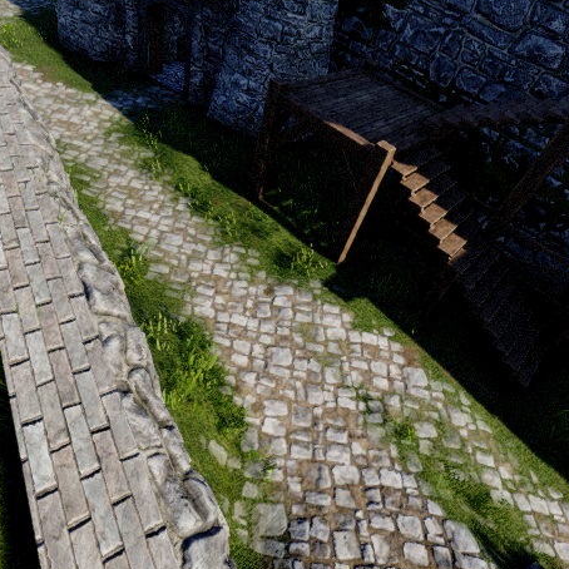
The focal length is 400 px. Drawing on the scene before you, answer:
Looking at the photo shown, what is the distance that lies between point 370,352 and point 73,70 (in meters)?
14.8

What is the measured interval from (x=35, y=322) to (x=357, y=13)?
13463mm

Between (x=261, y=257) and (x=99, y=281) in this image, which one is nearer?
(x=99, y=281)

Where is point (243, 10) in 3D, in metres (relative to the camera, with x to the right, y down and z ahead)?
(-1.22, -8.16, 11.43)

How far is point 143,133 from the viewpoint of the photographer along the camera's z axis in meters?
12.4

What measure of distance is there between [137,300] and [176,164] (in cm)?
540

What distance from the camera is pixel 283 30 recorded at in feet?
36.1

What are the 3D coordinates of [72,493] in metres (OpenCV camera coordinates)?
(-1.01, 0.98, 1.94)

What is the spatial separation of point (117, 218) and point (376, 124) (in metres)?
6.44

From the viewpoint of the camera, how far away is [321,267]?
9.74 meters

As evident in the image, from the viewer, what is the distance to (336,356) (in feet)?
26.8

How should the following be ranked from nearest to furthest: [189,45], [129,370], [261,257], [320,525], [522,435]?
[129,370], [320,525], [522,435], [261,257], [189,45]

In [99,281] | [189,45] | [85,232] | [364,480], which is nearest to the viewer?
[99,281]

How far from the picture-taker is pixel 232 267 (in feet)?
30.6

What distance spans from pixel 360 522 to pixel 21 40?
19624 millimetres

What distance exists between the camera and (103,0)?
1427 centimetres

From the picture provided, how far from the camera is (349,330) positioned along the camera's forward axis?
28.3 feet

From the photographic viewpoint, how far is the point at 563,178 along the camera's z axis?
34.7ft

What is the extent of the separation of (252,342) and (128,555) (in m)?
6.16

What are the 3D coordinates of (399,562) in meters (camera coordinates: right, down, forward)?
(1.55, 3.75, 5.72)

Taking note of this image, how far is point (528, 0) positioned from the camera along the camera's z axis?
9.30 meters

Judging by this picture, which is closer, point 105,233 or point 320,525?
point 320,525
